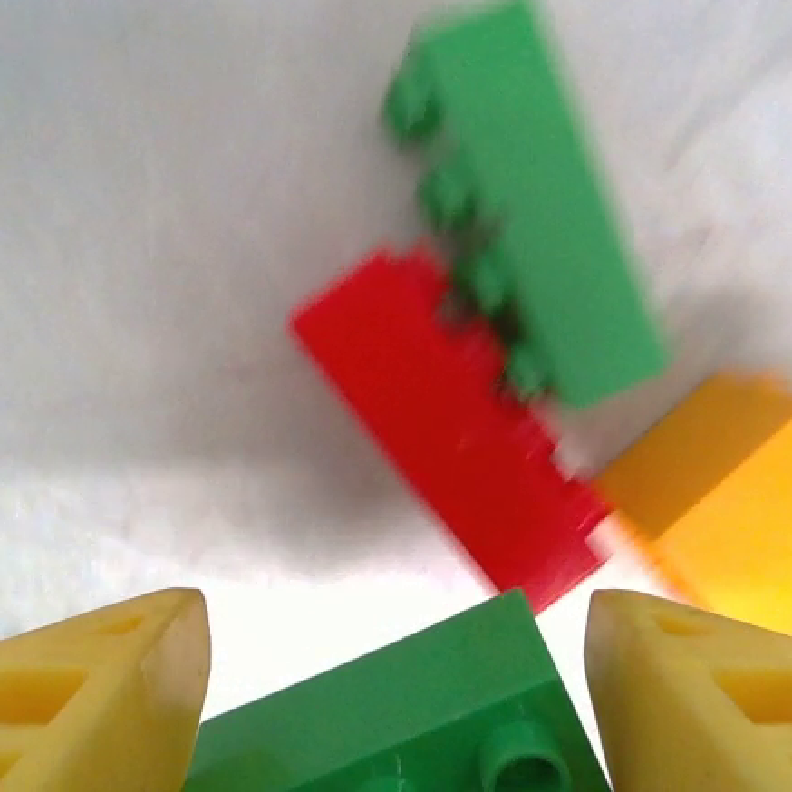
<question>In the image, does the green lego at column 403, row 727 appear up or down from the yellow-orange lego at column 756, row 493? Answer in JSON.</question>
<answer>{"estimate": "down"}</answer>
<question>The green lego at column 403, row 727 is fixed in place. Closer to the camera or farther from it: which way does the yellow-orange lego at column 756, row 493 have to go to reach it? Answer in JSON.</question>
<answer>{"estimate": "closer"}</answer>
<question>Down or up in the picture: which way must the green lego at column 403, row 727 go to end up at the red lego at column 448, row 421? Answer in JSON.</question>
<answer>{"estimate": "up"}</answer>
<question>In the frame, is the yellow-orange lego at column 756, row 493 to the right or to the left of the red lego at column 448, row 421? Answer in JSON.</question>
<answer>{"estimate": "right"}</answer>
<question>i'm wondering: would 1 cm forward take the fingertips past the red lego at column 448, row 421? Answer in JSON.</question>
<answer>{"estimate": false}</answer>
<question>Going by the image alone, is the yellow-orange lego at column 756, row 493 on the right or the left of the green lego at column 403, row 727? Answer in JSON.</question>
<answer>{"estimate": "right"}</answer>
